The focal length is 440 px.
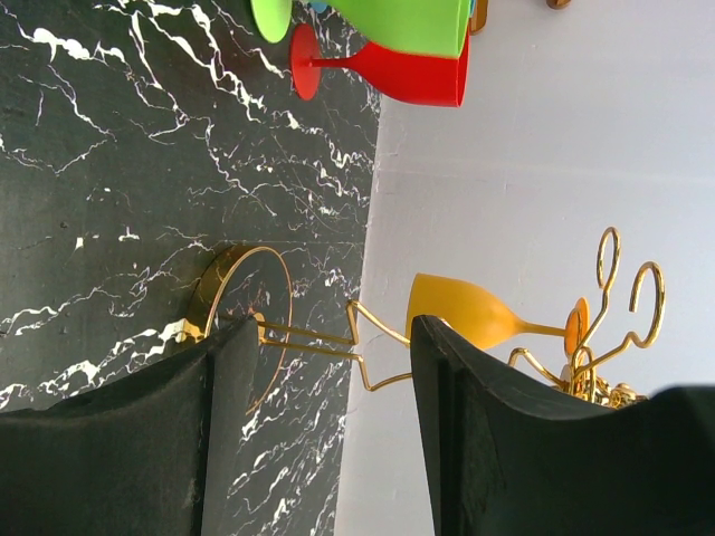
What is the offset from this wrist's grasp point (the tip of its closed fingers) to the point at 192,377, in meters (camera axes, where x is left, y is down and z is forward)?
(0.026, 0.005, -0.060)

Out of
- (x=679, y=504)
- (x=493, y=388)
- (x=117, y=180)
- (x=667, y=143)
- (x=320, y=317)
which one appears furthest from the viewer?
(x=667, y=143)

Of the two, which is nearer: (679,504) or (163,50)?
(679,504)

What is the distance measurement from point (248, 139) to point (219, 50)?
7.4cm

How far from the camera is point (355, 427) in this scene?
86.9 centimetres

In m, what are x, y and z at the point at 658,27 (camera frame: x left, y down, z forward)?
(-0.472, -0.385, 0.684)

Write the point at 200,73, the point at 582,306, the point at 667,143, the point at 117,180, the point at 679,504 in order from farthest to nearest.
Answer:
the point at 667,143
the point at 582,306
the point at 200,73
the point at 117,180
the point at 679,504

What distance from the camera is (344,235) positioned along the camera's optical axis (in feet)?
2.24

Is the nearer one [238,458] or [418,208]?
[238,458]

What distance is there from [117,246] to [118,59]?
0.10 m

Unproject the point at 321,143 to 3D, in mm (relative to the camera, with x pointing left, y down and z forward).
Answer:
(46, -158, 540)

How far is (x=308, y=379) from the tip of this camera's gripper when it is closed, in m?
0.48

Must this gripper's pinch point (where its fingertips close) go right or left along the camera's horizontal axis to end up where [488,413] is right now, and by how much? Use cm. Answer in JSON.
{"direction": "right", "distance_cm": 2.8}

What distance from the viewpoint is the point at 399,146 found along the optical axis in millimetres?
803

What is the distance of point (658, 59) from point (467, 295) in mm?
572

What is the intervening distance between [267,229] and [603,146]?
59.3 cm

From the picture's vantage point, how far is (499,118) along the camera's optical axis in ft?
2.48

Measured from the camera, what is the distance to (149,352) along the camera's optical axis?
29.6cm

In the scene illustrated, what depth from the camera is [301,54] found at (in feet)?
1.47

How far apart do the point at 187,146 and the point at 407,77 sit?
8.68 inches

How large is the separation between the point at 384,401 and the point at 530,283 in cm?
35.0

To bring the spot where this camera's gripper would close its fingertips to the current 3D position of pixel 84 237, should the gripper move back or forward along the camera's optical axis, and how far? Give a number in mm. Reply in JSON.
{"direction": "forward", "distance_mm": 86}

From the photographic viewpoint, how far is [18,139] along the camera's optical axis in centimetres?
19.5

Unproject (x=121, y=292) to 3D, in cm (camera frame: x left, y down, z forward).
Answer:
(14.4, 1.2, 26.5)

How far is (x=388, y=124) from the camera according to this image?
31.66 inches

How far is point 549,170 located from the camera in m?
0.74

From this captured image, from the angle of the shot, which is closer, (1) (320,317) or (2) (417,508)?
(1) (320,317)
